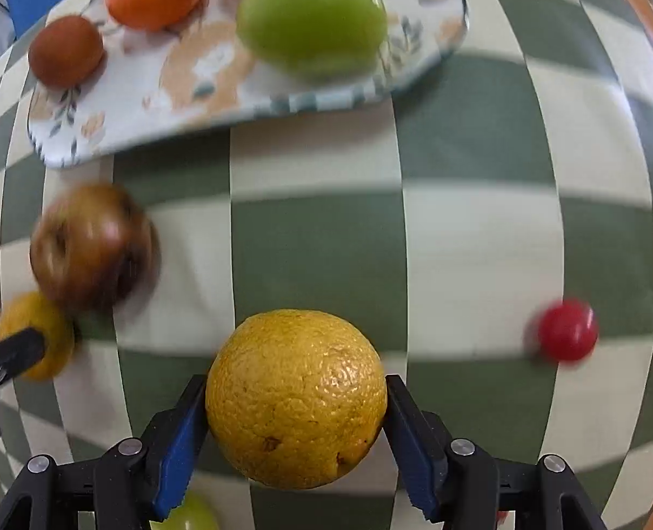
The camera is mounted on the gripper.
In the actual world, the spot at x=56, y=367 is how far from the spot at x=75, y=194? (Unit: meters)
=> Straight line: 0.111 meters.
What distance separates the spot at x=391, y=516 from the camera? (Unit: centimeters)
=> Its depth is about 14.1 centimeters.
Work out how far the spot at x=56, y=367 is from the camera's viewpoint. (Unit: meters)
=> Roughly 0.143 meters.
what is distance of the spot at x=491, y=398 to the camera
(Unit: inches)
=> I'd estimate 5.3 inches.
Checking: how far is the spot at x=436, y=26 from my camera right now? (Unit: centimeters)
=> Maybe 12.0 centimeters.
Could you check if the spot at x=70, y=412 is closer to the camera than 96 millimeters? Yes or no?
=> no
